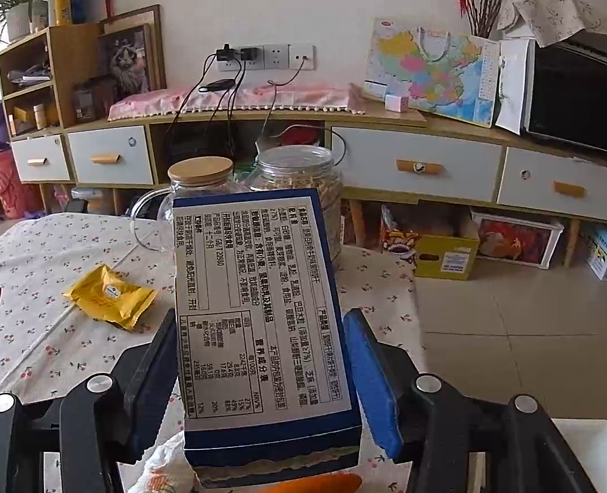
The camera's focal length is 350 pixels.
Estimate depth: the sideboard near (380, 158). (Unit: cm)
87.8 cm.
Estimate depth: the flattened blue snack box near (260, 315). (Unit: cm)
10.9 cm.
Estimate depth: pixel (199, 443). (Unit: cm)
8.8 cm.
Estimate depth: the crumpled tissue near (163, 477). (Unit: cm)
18.5 cm.
